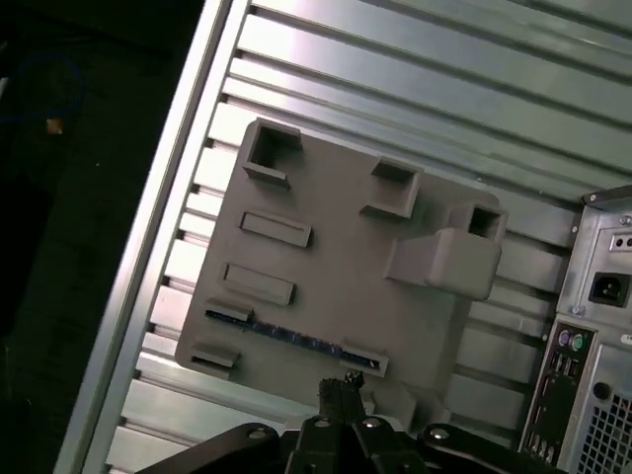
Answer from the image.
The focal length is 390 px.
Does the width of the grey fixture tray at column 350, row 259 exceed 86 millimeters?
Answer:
Yep.
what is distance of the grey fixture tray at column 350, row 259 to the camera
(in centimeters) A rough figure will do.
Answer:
32 centimeters.
